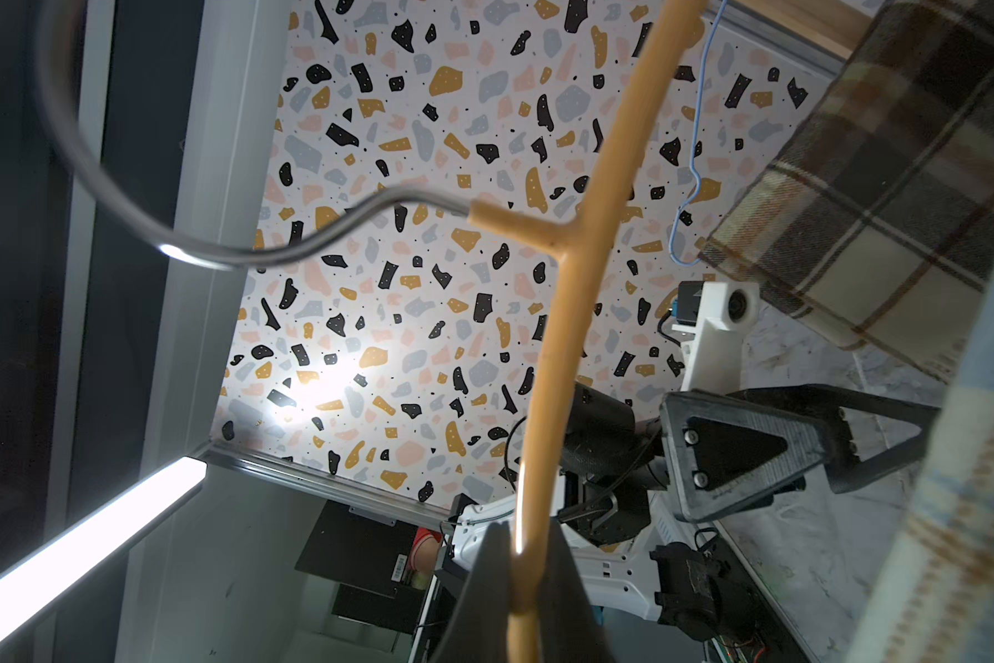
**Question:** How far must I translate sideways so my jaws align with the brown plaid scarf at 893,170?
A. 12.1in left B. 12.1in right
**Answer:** B.

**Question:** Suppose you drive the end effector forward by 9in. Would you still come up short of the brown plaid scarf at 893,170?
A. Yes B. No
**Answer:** A.

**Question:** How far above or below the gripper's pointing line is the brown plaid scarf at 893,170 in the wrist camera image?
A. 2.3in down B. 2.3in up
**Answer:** B.

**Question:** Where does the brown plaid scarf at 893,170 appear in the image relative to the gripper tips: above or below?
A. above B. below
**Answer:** A.

